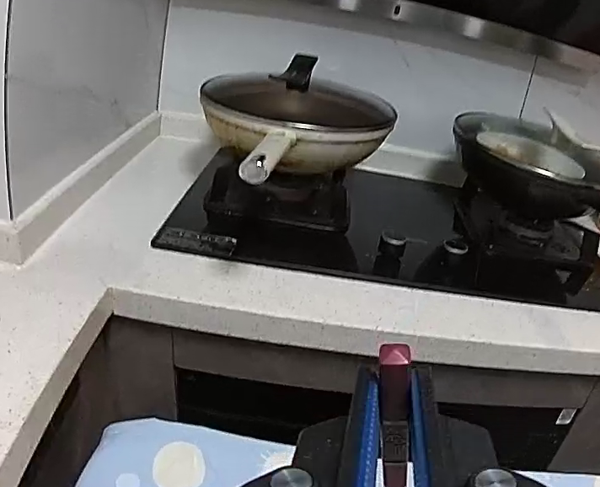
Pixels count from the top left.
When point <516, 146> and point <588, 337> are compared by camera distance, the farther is point <516, 146>.
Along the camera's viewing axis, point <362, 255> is 0.745 m out.
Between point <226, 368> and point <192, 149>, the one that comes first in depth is point <226, 368>.
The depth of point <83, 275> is 0.607 m.
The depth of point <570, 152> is 0.747 m.
